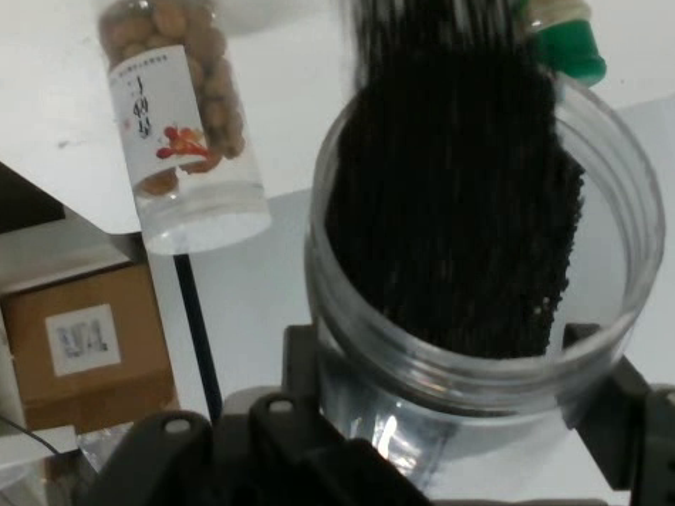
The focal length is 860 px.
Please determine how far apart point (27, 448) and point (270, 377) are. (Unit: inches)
Around 12.1 in.
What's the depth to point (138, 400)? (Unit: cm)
The depth is 129.7 cm.
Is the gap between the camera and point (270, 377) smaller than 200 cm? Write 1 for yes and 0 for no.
1
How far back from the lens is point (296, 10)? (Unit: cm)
It's roughly 47.5 cm from the lens.
